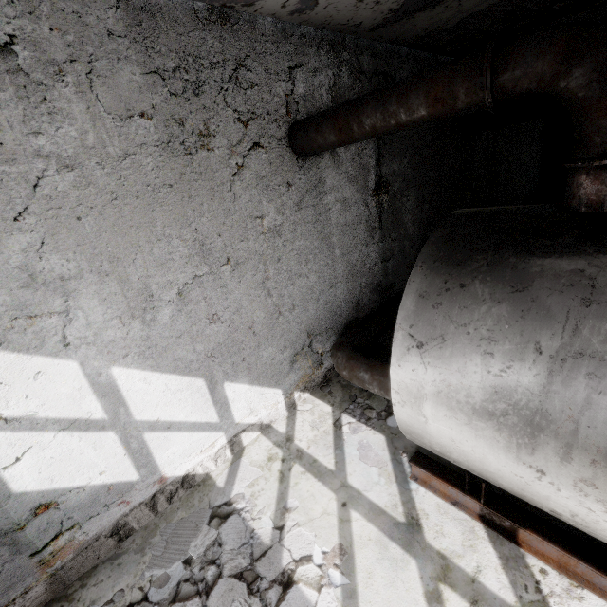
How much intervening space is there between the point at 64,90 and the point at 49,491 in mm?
4770

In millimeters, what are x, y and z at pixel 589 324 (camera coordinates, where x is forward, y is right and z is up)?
(2402, 2263, -169)

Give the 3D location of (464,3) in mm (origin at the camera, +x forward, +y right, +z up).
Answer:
(5559, 2944, 5498)

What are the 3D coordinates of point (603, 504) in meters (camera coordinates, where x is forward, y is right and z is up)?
(2.46, 2.44, -1.63)

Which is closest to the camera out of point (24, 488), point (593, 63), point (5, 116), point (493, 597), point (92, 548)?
point (593, 63)

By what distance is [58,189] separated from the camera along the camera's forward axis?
341 centimetres

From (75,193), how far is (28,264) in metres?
0.95

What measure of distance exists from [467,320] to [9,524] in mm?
5711

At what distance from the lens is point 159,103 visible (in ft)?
13.0

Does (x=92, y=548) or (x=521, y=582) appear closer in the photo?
(x=521, y=582)

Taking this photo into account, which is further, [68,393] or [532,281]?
[68,393]

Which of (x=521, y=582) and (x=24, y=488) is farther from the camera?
(x=24, y=488)

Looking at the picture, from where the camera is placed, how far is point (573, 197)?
308 centimetres

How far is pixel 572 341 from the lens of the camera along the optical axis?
8.01 ft

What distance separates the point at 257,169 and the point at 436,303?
3631 mm

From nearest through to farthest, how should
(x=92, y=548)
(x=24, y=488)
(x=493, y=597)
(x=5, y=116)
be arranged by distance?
(x=5, y=116) < (x=493, y=597) < (x=24, y=488) < (x=92, y=548)

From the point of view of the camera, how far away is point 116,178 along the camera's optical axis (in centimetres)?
376

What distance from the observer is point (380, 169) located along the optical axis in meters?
7.34

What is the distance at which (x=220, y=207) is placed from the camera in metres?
4.74

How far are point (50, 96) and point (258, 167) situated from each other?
2676 millimetres

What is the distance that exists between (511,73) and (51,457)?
673cm

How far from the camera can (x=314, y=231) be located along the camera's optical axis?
20.3 feet

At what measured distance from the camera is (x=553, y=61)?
2.77m
